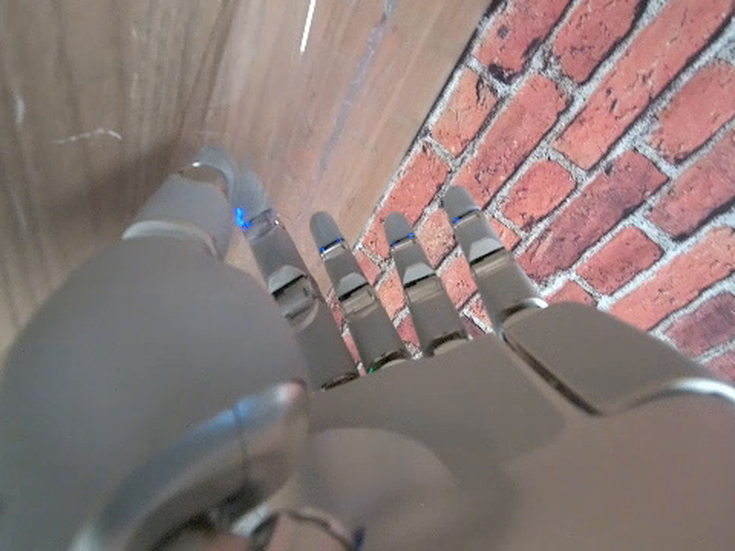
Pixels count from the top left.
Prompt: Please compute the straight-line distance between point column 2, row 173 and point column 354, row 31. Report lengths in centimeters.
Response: 17.2 centimeters.

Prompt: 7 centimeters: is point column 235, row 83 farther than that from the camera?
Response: Yep.

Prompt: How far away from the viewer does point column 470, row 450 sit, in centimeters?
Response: 5.5 centimeters.

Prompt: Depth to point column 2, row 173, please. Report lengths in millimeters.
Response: 88 millimeters.

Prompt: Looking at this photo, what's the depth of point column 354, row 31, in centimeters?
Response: 19.4 centimeters.

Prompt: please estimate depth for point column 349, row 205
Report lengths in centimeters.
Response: 40.8 centimeters.

